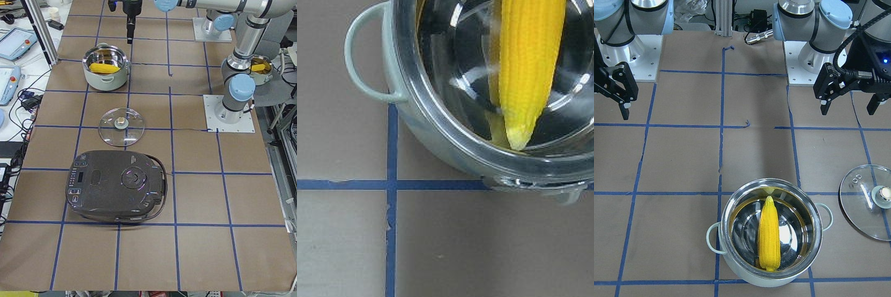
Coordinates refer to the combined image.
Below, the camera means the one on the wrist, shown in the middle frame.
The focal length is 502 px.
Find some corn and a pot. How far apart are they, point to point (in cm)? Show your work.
Corn: at (531, 47), depth ~ 39.0 cm
Pot: at (398, 64), depth ~ 33.9 cm
Offset in the image plane ~ 11.0 cm
Depth offset = 39.0 - 33.9 = 5.1 cm
Distance = sqrt(offset in the image plane**2 + depth offset**2) = sqrt(11.0**2 + 5.1**2) = 12.1 cm
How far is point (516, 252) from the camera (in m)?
0.496
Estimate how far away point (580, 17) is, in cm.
43.5
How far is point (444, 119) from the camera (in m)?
0.344
